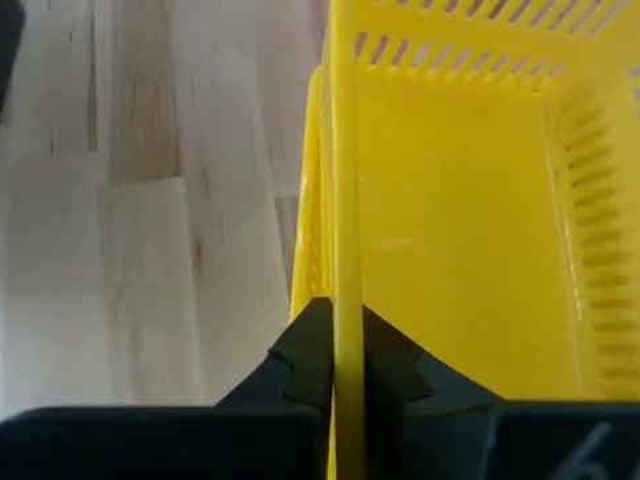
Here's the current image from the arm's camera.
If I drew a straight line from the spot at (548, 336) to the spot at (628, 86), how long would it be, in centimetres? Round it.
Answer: 11 cm
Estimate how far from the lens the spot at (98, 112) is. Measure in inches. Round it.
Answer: 9 in
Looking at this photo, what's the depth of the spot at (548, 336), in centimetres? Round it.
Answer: 20 cm
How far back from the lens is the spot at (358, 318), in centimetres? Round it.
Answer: 8 cm
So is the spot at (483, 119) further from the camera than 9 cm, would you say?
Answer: yes
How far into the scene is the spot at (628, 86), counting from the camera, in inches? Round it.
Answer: 7 in
